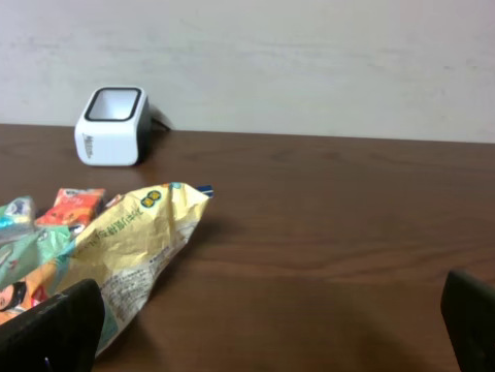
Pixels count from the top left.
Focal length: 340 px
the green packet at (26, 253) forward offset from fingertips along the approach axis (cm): 15.7
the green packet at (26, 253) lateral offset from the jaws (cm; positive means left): 20.2
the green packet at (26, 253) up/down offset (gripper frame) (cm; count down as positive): 9.8
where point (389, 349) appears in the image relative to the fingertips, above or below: below
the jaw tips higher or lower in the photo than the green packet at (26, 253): lower
